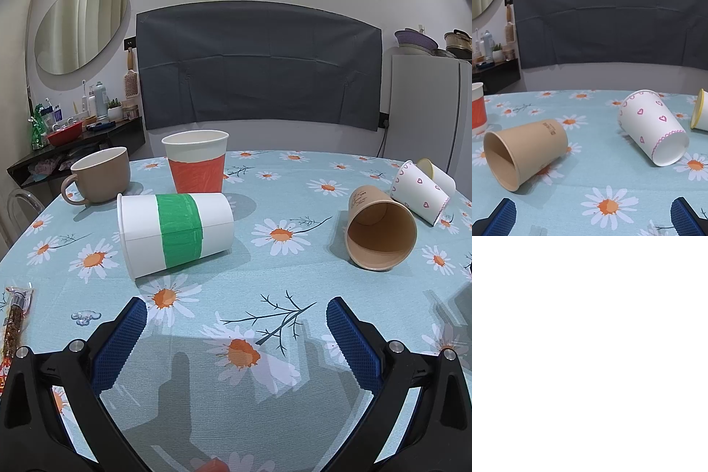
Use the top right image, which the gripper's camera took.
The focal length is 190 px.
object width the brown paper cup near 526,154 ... 6 cm
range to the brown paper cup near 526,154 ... 19 cm
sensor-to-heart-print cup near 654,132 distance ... 21 cm
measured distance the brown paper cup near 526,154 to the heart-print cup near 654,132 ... 14 cm
